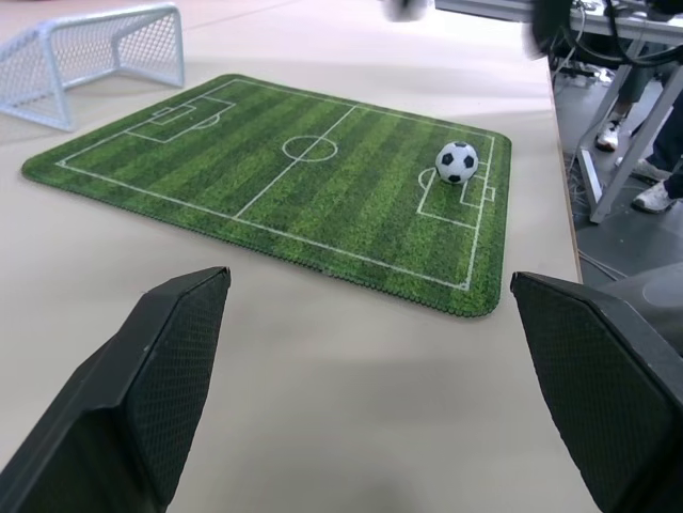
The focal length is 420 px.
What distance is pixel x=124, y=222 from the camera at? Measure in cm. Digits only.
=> 18
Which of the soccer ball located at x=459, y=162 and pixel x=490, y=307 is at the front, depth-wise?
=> pixel x=490, y=307
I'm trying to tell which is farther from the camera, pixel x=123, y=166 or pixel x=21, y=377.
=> pixel x=123, y=166
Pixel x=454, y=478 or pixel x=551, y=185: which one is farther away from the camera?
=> pixel x=551, y=185
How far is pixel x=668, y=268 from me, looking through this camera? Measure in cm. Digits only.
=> 40
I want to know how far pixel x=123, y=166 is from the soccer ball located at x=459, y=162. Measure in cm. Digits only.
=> 18
